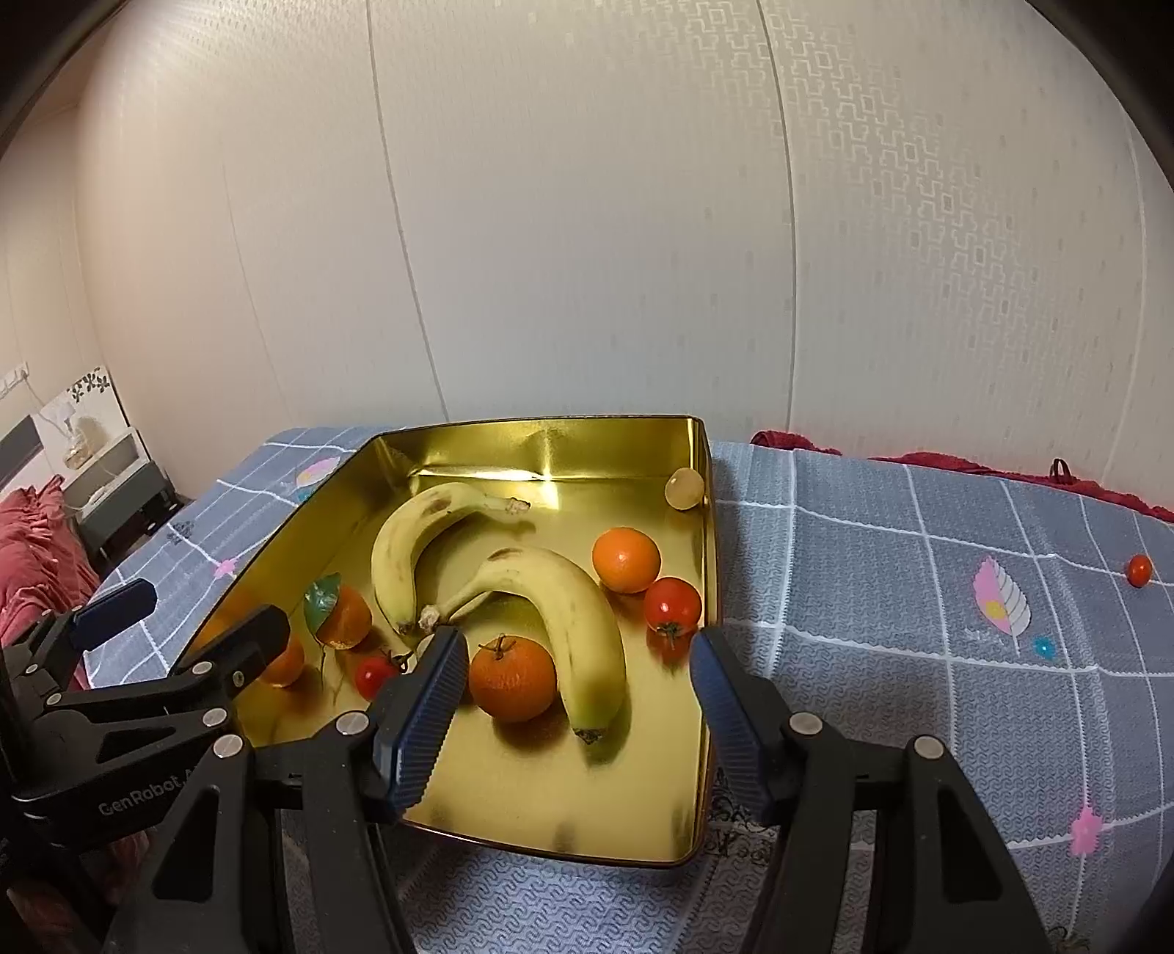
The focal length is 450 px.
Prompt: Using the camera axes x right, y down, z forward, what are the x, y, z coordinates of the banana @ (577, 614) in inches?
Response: (0.0, 1.8, 7.8)

